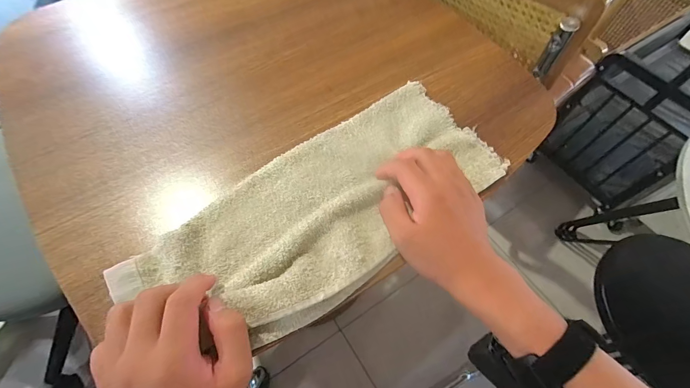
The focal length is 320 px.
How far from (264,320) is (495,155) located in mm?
292

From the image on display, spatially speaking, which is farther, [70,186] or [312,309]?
[70,186]

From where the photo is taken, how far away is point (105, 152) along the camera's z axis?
13.19 inches

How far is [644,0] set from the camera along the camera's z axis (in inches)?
54.05

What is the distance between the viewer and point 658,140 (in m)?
0.998

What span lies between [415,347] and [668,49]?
1.627 m

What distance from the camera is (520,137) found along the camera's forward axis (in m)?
0.382

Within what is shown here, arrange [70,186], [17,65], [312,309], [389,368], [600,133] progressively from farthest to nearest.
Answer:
[600,133] → [389,368] → [17,65] → [70,186] → [312,309]

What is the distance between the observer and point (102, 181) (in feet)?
1.038

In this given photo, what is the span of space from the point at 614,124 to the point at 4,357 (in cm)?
203.5

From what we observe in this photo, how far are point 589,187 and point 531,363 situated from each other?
4.108 ft

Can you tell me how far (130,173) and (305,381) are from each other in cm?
80.0

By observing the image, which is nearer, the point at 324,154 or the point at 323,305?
the point at 323,305

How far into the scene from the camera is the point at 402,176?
0.293m

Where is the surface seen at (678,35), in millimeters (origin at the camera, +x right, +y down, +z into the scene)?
(1362, -647, 1315)

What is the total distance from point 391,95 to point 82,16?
18.42 inches

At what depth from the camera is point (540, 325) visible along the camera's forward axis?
0.824 ft

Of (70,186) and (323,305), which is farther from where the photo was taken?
(70,186)

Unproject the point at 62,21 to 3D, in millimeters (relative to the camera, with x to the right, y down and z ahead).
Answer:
(-404, -246, 460)

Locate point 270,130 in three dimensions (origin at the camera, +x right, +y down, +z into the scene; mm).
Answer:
(-85, -72, 366)

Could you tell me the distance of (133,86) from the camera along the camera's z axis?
389 millimetres

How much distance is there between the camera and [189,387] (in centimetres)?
20.3

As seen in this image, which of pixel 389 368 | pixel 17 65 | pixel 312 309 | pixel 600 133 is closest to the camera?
pixel 312 309
